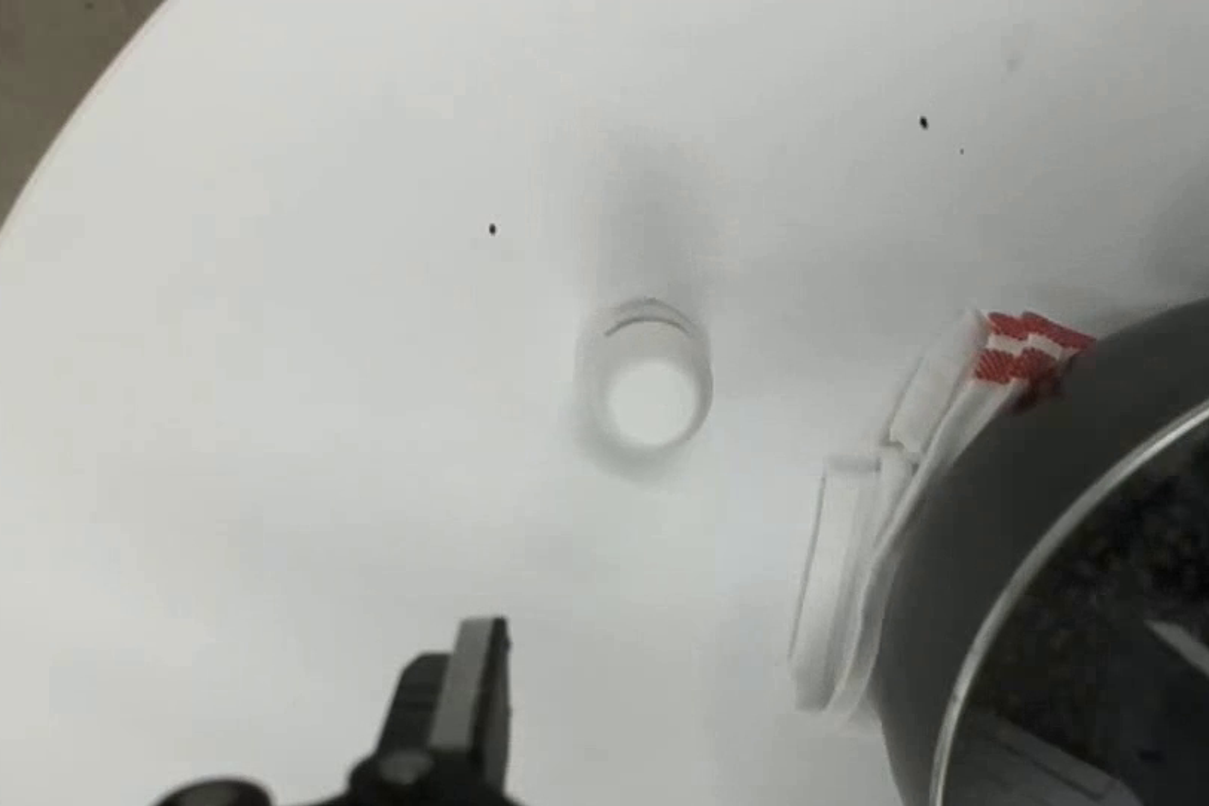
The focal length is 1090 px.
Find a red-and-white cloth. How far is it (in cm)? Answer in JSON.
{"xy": [989, 366], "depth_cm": 34.5}
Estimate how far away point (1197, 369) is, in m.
0.259
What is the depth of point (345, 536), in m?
0.401
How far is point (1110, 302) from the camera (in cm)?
36.0
